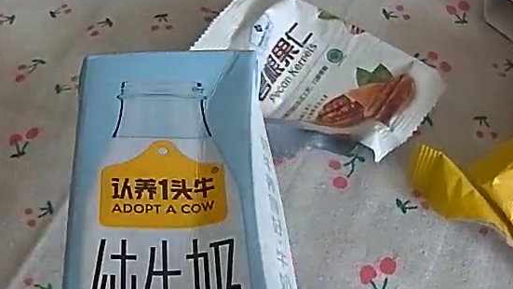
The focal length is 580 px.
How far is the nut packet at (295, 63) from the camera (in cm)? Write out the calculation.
Real size ≈ 9.3 cm
Edges: (212, 22), (420, 126)
Size in pixels = √((420 - 212)² + (126 - 22)²) = 233 px
Distance from the camera = focal length · real size / size in pixels = 580 · 9.3 / 233 = 23.2 cm
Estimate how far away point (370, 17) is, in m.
0.26
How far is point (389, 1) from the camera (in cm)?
26.0
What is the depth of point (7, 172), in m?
0.24
